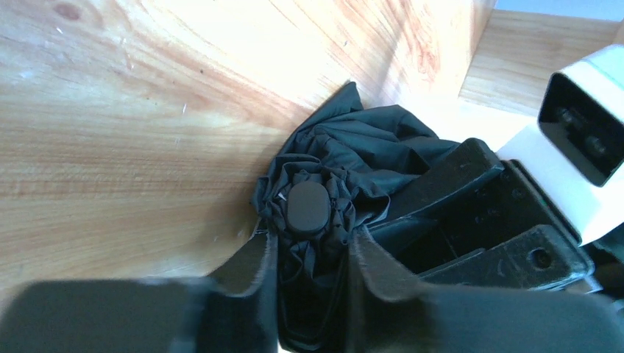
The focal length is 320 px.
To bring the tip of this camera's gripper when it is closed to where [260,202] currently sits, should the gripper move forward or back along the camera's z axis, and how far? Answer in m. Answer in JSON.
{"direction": "back", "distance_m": 0.020}

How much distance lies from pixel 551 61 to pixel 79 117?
697 mm

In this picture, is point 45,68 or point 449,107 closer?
point 45,68

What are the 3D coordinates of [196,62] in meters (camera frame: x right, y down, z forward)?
(-0.035, -0.034, 0.093)

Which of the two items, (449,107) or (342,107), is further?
(449,107)

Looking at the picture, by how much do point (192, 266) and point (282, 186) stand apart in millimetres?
46

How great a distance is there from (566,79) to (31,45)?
0.169 metres

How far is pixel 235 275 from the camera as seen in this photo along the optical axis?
0.251 ft

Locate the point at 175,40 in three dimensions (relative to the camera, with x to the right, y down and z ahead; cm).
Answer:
(-3.8, -3.8, 8.5)

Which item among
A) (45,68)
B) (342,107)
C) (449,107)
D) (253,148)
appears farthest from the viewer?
(449,107)

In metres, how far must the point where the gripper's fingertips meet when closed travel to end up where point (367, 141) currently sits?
0.050

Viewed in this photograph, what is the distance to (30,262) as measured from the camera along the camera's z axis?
0.238 feet

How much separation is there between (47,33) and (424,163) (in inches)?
6.10

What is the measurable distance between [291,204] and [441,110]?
44.4cm

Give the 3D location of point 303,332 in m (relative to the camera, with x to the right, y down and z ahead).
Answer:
(-0.005, 0.053, 0.109)

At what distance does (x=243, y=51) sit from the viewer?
0.351ft

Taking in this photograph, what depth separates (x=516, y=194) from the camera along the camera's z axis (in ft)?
0.481

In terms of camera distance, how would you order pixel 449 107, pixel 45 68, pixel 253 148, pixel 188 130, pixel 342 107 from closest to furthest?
pixel 45 68, pixel 188 130, pixel 253 148, pixel 342 107, pixel 449 107

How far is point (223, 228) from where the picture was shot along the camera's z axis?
12.9 cm

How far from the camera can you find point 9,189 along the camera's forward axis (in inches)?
2.55

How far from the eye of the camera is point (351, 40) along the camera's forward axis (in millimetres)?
169

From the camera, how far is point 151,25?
0.078 metres

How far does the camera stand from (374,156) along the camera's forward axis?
16.8 cm

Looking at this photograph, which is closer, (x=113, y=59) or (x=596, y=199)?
(x=113, y=59)

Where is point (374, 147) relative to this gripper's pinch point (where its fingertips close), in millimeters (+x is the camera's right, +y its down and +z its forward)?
(31, -34, 19)

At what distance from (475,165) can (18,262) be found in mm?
165

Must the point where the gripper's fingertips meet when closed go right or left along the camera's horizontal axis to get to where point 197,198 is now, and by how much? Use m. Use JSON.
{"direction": "left", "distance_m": 0.041}
